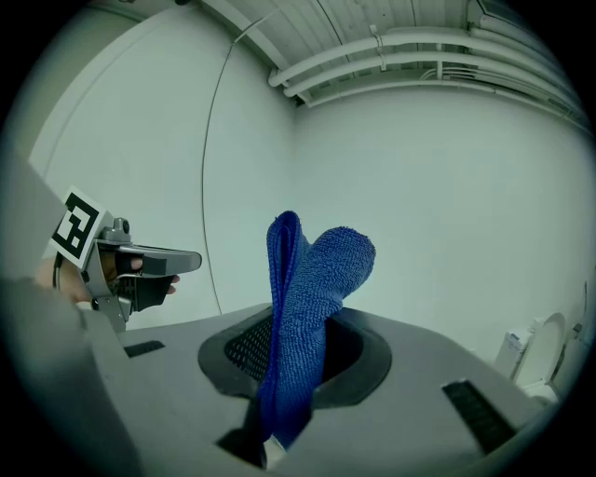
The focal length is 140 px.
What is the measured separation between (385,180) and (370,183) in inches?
4.31

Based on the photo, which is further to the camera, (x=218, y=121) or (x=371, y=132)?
(x=371, y=132)

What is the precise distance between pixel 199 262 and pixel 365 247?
216mm

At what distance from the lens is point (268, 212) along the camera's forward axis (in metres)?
0.988

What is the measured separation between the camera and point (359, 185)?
975mm

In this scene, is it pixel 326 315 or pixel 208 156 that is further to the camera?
pixel 208 156

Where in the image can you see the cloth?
[311,289]

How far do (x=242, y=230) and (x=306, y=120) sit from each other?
1.321 meters

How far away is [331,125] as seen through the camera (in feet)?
3.577

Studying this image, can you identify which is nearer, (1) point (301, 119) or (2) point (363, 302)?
(2) point (363, 302)

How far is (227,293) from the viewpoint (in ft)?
2.267

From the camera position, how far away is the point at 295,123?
1.308m

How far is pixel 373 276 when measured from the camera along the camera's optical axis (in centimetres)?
90.1

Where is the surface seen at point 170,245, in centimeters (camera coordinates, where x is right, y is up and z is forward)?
(-53.0, -3.9, 46.2)

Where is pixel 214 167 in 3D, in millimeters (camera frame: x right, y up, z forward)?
(-436, 355, 619)

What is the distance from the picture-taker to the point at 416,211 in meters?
0.769

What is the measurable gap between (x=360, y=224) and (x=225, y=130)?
1060 mm

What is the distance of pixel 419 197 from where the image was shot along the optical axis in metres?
0.756
